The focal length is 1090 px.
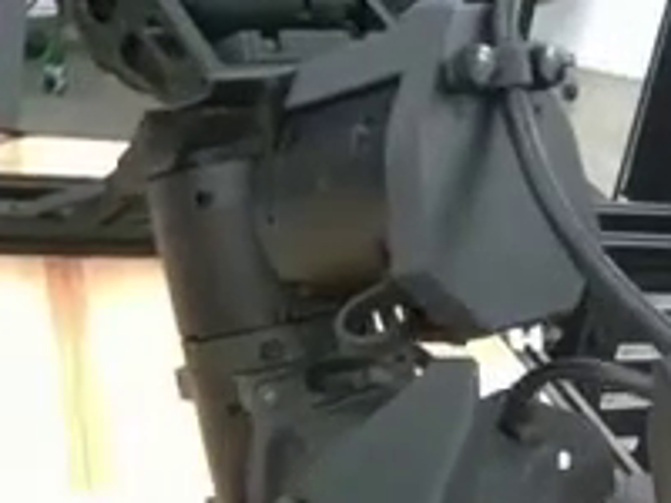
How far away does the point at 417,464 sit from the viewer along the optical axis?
0.080 metres

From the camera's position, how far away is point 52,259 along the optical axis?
0.638m

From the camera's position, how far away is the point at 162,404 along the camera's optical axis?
526 mm

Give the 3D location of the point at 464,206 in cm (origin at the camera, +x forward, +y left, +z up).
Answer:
(25.1, -3.1, 1.1)

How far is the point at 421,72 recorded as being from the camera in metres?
0.250

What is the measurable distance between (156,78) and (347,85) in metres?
0.058

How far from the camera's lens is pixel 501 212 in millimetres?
257

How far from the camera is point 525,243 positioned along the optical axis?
0.259 meters

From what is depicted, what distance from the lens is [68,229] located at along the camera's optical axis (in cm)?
64.4

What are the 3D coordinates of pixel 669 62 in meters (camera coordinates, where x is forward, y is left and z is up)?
(2.942, -0.938, 0.531)

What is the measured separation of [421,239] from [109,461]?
0.280 meters

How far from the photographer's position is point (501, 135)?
259mm

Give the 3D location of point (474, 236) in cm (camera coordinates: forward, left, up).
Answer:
(25.2, -3.3, 0.4)

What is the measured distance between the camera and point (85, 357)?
55.3cm
